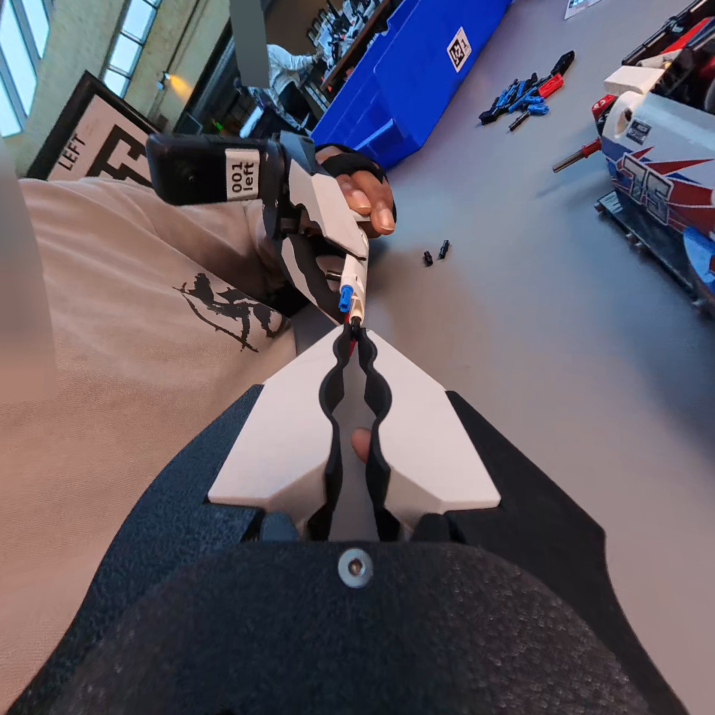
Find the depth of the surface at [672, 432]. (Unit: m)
It's about 0.104 m away.

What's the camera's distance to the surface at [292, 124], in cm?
Depth: 276.5 cm.

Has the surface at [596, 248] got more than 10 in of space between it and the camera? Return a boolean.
false

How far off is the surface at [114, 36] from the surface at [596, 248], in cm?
About 613.8 cm, straight-line.

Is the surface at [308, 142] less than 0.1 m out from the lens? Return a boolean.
false

